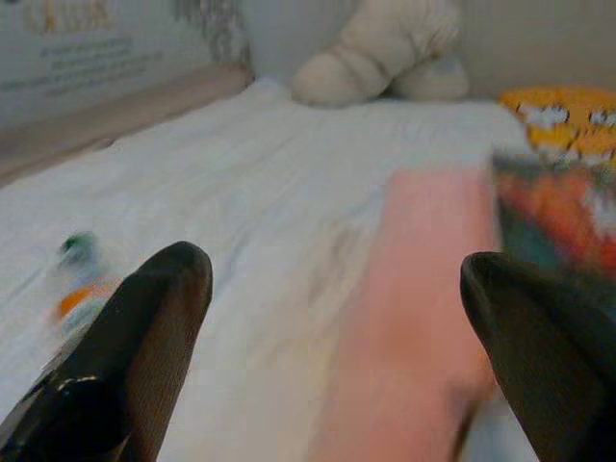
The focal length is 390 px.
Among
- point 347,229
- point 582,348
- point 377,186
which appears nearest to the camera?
point 582,348

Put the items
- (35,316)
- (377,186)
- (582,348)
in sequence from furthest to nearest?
(377,186)
(35,316)
(582,348)

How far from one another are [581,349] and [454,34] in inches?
40.44

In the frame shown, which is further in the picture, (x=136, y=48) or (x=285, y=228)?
(x=136, y=48)

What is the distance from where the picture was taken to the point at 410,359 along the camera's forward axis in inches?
6.65

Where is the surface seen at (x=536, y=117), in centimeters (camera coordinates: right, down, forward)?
(49.2, -23.6, 83.8)

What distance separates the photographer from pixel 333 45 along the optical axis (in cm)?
98.8

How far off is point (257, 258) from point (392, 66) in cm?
72.5

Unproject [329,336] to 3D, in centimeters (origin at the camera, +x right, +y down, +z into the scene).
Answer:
(1.8, 9.2, 33.0)

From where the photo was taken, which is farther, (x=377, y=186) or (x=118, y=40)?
(x=118, y=40)

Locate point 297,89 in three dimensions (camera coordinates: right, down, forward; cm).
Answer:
(-2.6, -34.6, 98.1)

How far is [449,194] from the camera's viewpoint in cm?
28.0

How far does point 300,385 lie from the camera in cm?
28.7

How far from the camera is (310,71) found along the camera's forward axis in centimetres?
96.5

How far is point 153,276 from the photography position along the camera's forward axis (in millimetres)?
77

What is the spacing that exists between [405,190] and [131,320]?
30.2cm

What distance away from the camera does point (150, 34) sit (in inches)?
32.54

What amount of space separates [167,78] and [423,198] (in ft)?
2.489

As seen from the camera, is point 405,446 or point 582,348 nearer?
point 582,348

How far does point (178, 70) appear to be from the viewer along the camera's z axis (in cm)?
89.0

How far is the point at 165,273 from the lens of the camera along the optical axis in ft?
0.259

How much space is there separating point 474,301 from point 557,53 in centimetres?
111.3

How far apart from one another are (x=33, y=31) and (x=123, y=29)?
194 mm
